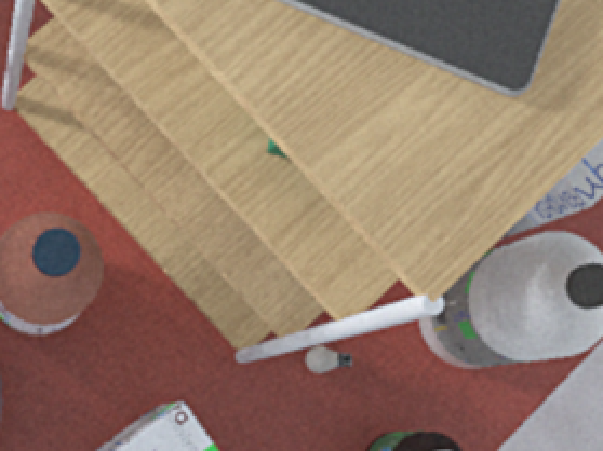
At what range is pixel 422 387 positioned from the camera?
1536mm

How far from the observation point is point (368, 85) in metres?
0.911

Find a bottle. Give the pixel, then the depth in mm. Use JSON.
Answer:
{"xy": [526, 303], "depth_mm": 1294}

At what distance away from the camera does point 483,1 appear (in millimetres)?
918

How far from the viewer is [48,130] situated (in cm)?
148.9

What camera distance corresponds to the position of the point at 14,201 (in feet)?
4.902
